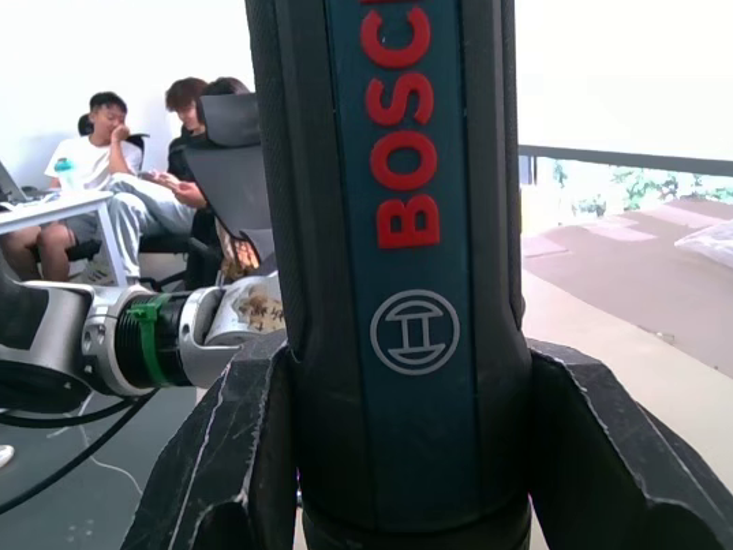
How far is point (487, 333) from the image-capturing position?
0.071m

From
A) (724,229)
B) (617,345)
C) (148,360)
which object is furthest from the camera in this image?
(724,229)

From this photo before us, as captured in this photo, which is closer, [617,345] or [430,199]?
[430,199]

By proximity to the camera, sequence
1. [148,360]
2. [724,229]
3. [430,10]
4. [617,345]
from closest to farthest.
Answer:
1. [430,10]
2. [148,360]
3. [617,345]
4. [724,229]

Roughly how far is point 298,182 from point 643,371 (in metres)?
0.424

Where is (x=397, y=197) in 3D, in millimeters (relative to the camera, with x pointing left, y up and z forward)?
(-4, 10, 66)

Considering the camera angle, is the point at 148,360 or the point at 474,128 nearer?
the point at 474,128

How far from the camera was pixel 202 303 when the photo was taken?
0.312 meters

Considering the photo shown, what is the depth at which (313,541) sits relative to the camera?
0.281ft

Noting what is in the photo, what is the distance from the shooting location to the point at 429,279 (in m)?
0.068

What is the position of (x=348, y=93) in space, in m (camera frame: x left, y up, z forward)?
(0.002, 0.021, 0.064)

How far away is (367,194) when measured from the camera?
66 millimetres

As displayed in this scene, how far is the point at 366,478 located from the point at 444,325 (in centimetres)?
2.5

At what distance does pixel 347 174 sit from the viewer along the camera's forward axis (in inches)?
2.57

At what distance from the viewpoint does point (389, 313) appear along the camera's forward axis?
0.227 ft

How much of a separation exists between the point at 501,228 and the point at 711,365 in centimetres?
43.3

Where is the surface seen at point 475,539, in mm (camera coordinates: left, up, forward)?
(-16, -39, 78)

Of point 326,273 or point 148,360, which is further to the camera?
point 148,360

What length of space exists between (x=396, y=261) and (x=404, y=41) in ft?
0.085

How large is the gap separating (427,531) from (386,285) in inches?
1.45

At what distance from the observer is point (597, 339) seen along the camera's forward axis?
0.476 metres

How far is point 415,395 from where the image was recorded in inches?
2.83

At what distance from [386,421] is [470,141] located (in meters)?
0.038
